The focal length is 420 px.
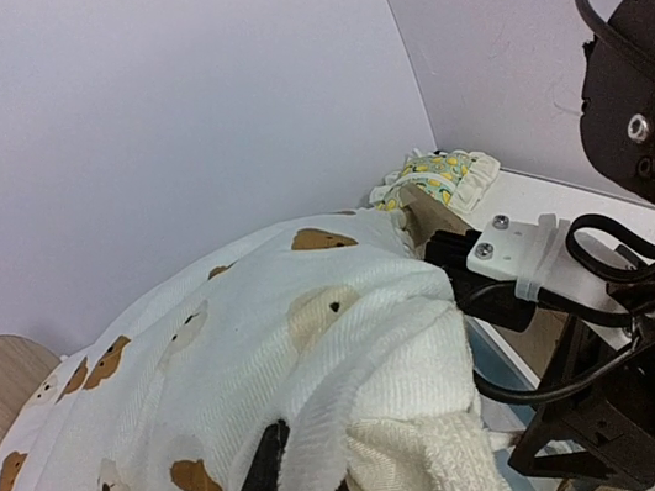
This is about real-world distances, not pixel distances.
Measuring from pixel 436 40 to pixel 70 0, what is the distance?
22.31 inches

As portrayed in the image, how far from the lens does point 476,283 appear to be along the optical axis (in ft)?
0.519

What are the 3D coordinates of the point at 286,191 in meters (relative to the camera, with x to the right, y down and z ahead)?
(-0.064, -0.085, 0.661)

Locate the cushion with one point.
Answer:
(226, 347)

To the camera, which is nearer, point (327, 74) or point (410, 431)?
point (410, 431)

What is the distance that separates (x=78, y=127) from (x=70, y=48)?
108 millimetres

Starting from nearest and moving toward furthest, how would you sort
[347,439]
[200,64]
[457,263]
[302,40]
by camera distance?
[347,439] → [457,263] → [200,64] → [302,40]

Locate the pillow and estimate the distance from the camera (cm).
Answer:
(437,177), 61.9 cm

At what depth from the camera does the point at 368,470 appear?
0.085 meters

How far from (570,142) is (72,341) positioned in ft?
2.641

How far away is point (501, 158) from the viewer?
688mm

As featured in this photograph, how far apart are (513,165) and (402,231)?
35.1 centimetres

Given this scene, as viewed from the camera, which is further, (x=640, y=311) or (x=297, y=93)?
(x=297, y=93)

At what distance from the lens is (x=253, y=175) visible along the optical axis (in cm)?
62.2

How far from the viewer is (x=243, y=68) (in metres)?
0.564

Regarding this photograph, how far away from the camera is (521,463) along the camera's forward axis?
0.159 meters

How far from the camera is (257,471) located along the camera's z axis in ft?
0.239

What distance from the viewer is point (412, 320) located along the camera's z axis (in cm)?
10.8

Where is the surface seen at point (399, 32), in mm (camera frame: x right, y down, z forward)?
(134, -381, 683)
